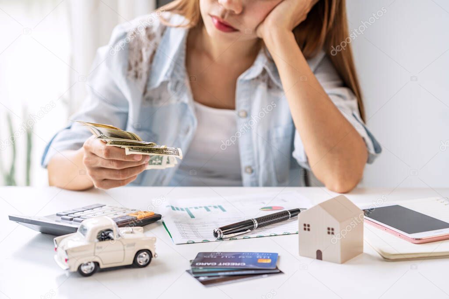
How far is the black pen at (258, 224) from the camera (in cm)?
71.4
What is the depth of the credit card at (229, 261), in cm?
56.6
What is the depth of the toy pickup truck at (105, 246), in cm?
54.6
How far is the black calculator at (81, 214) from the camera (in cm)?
71.7
